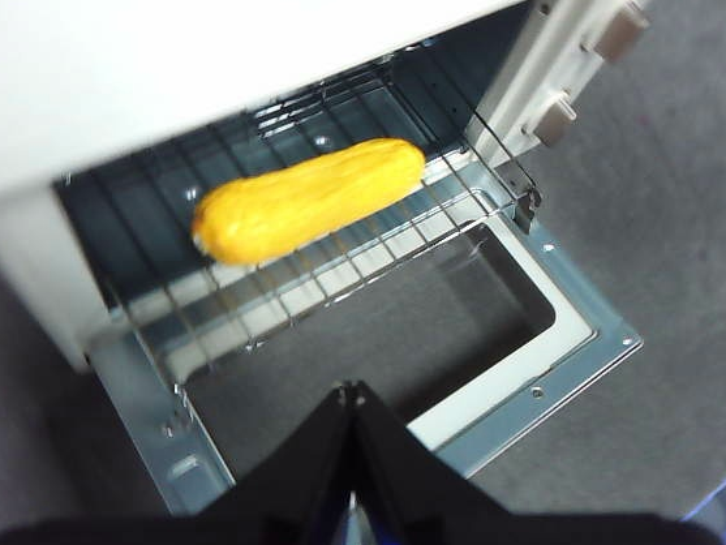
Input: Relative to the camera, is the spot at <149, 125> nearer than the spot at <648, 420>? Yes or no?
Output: Yes
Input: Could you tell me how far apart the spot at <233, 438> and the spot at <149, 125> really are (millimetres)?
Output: 215 millimetres
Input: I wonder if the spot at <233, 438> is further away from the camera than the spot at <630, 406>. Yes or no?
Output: No
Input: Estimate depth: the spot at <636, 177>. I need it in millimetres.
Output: 509 millimetres
